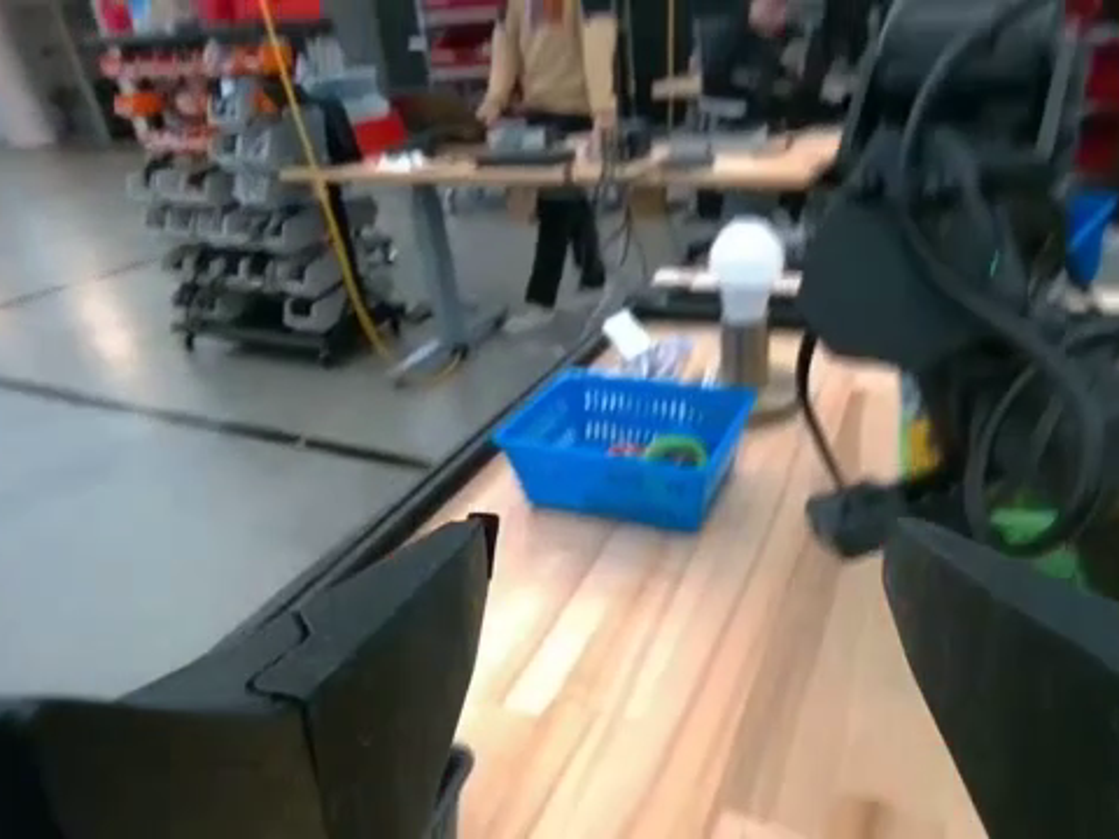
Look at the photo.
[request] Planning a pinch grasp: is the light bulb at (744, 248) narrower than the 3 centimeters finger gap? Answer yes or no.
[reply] No.
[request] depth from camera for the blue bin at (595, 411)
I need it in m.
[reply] Approximately 0.59 meters.
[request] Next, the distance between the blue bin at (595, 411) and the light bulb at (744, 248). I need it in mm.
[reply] Approximately 169 millimeters.
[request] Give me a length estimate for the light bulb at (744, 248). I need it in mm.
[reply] Approximately 80 millimeters.
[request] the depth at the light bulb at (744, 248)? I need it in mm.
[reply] Approximately 573 millimeters.
